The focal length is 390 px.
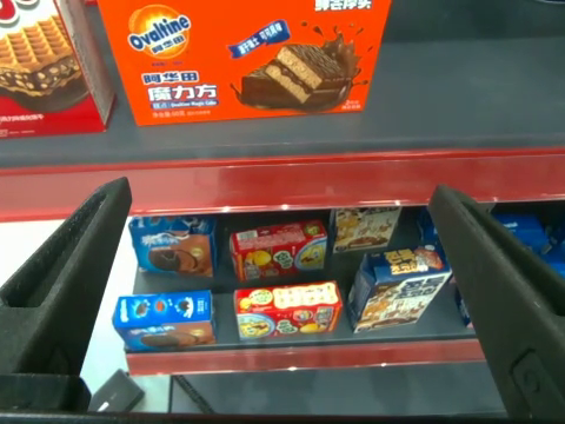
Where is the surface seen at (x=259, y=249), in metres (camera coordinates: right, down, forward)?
(-0.036, 0.054, 0.568)

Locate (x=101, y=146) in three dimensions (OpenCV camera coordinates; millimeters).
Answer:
(-125, -45, 260)

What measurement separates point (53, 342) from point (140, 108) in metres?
0.216

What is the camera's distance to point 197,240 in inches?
22.18

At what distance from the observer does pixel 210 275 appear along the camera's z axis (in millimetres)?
619

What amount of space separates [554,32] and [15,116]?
470 mm

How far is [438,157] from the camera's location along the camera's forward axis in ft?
0.904

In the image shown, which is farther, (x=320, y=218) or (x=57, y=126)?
(x=320, y=218)

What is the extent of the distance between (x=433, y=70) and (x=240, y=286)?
1.366ft

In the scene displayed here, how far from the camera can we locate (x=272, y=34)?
9.27 inches

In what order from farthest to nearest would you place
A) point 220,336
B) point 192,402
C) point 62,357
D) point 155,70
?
point 192,402 → point 220,336 → point 155,70 → point 62,357

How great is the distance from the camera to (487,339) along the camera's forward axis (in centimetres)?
10.1

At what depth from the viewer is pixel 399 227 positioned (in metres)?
0.691

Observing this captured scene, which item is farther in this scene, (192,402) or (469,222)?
(192,402)

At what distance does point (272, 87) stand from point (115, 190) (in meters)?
0.176

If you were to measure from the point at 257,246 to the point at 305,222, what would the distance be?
0.080 meters

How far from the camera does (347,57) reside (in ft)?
0.838

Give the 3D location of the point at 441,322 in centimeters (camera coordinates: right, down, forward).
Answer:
(23.7, 16.6, 61.1)

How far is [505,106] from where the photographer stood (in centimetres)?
31.4

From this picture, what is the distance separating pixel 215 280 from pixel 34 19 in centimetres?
47.4

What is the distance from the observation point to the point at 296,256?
1.942ft

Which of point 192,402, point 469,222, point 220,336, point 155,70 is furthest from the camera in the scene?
point 192,402

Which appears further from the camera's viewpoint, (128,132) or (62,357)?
(128,132)
